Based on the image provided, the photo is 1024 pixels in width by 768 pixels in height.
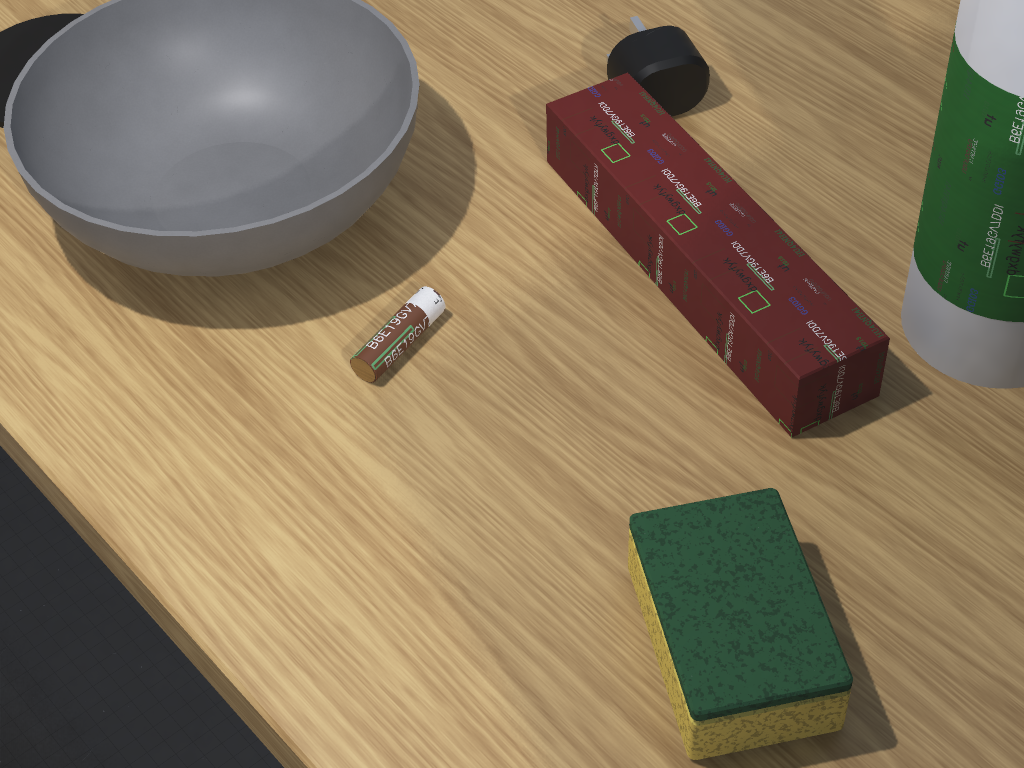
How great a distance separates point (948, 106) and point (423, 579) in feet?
0.882

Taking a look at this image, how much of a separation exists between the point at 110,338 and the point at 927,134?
395 mm

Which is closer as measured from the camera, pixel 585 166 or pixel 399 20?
pixel 585 166

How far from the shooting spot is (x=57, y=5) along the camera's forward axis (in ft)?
3.074

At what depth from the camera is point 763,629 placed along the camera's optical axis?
2.036 feet

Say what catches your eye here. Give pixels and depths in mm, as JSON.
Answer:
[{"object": "plug", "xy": [662, 65], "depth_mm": 832}, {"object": "box", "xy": [716, 255], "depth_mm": 742}]

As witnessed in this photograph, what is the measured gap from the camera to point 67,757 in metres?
1.615

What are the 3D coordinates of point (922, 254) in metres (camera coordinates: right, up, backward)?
(0.168, 0.053, -0.720)

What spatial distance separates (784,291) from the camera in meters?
0.726

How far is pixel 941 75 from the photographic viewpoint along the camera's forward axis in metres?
0.875

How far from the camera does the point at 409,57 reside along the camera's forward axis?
2.612ft

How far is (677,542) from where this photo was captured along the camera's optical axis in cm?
64.7

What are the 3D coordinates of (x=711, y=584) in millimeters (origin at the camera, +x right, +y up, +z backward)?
(72, -72, -634)

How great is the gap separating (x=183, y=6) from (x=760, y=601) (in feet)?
1.376

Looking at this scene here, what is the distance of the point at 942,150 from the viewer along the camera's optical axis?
2.230 feet

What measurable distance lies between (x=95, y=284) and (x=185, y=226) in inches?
1.96

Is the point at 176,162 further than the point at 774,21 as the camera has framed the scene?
No

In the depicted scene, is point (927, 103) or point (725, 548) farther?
point (927, 103)
